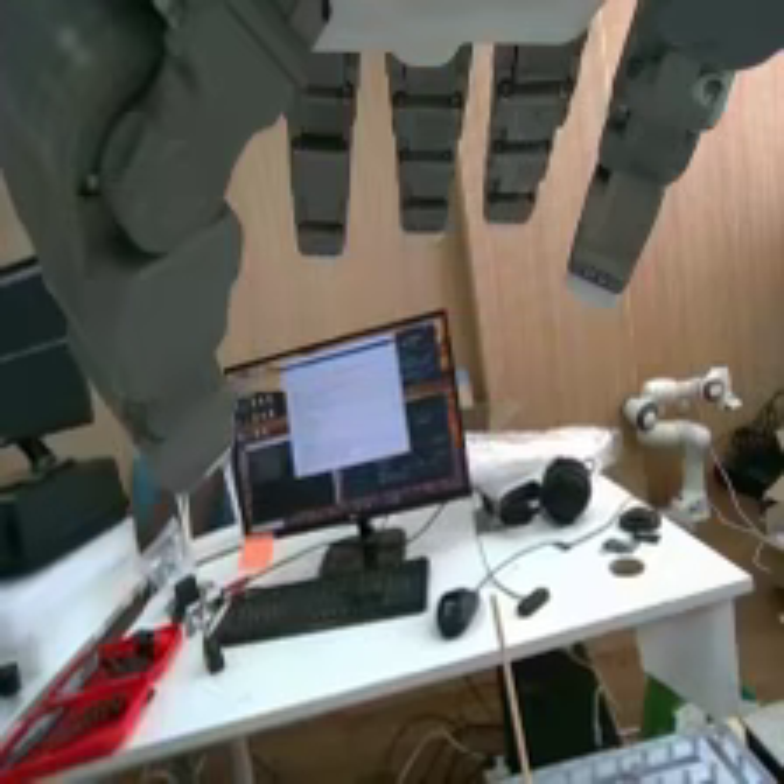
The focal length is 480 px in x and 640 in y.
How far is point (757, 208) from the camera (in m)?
2.740
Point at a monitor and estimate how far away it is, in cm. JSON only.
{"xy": [355, 428], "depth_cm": 110.8}
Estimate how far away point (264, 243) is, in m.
2.819
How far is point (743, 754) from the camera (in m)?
0.436
